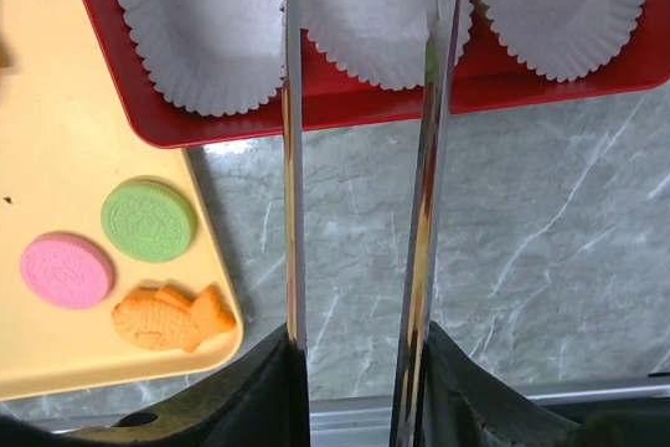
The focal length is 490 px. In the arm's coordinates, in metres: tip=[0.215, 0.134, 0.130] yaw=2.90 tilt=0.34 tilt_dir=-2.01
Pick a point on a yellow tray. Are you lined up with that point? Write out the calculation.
Yellow tray: at (55, 143)
Spot straight below the gripper: (354, 183)
Offset right in the image ~ -0.140 m
Offset up in the image ~ 0.026 m
Image right, in the arm's axes = (cos(yaw), sin(yaw)) = (cos(2.90), sin(2.90)) = (-0.971, 0.239)
Image up, in the arm's axes = (-sin(yaw), cos(yaw)) = (-0.239, -0.971)
Move = offset right * image right + offset up * image up = -0.140 * (-0.971, 0.239) + 0.026 * (-0.239, -0.971) = (0.130, -0.059) m
Target = tip + move = (0.215, 0.134) + (0.130, -0.059) = (0.345, 0.075) m
Length of the move = sqrt(0.130**2 + (-0.059)**2) = 0.143 m
Lined up (within 0.02 m)? 0.143 >= 0.02, so no
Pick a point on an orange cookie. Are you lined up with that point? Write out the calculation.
Orange cookie: at (154, 319)
Spot straight below the gripper: (354, 183)
Offset right in the image ~ -0.112 m
Offset up in the image ~ -0.069 m
Image right, in the arm's axes = (cos(yaw), sin(yaw)) = (cos(2.90), sin(2.90)) = (-0.971, 0.239)
Image up, in the arm's axes = (-sin(yaw), cos(yaw)) = (-0.239, -0.971)
Move = offset right * image right + offset up * image up = -0.112 * (-0.971, 0.239) + (-0.069) * (-0.239, -0.971) = (0.125, 0.040) m
Target = tip + move = (0.215, 0.134) + (0.125, 0.040) = (0.340, 0.174) m
Length of the move = sqrt(0.125**2 + 0.040**2) = 0.131 m
Lined up (within 0.02 m)? 0.131 >= 0.02, so no
